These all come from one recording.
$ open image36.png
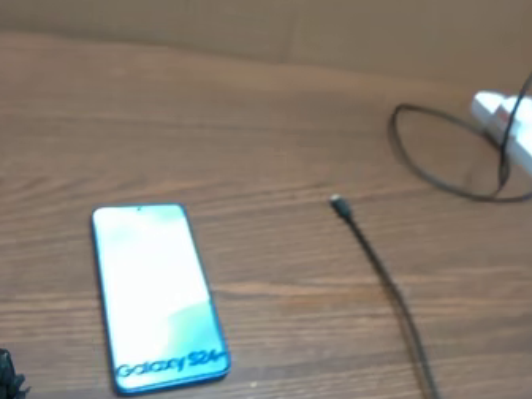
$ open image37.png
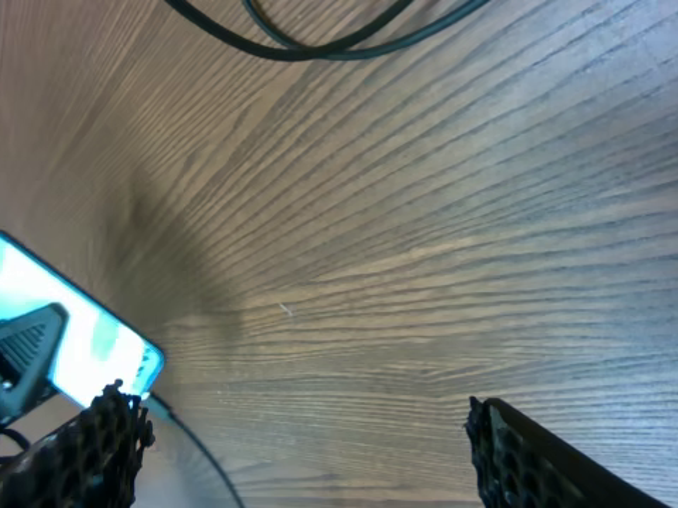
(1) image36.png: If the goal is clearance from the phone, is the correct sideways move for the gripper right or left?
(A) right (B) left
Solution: A
